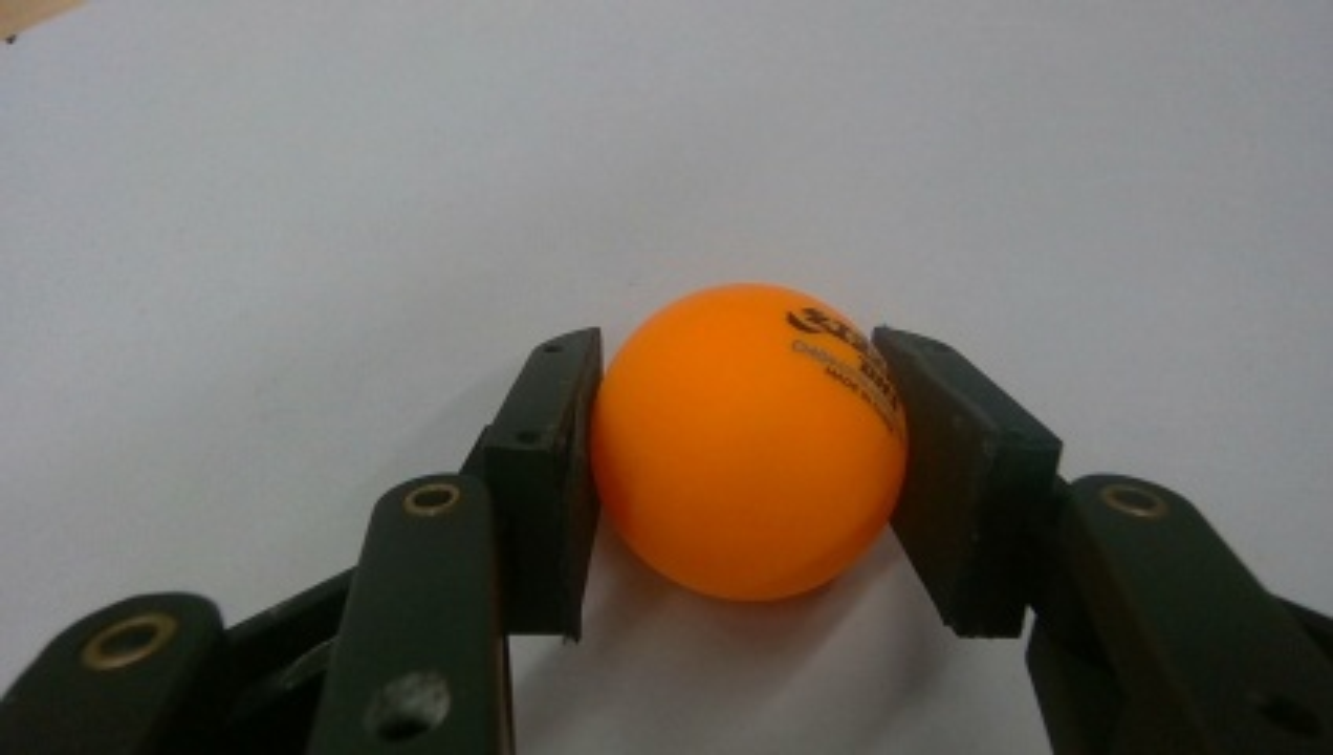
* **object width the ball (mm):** 34
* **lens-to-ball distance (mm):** 65
